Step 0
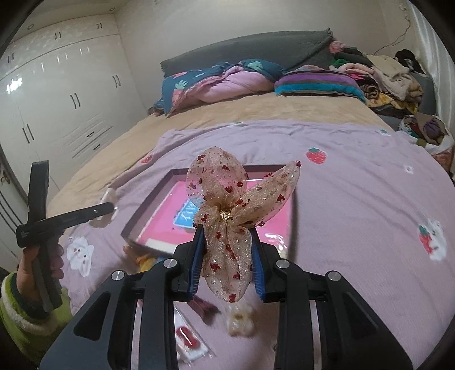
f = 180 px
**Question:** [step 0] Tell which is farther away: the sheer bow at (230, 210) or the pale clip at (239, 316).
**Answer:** pale clip

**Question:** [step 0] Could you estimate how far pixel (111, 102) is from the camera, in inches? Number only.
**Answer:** 76.7

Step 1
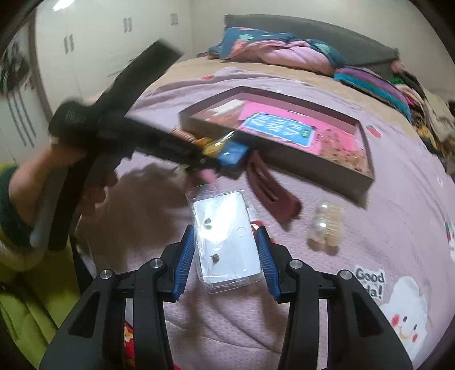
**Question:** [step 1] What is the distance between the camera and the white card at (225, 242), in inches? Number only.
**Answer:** 4.5

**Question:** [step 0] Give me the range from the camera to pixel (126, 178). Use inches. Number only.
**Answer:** 20.8

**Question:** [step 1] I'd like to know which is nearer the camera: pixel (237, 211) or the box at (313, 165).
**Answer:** pixel (237, 211)

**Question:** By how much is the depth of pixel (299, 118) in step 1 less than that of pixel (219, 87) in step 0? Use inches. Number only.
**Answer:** 32.1

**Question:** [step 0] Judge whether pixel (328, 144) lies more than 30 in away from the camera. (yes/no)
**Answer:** no

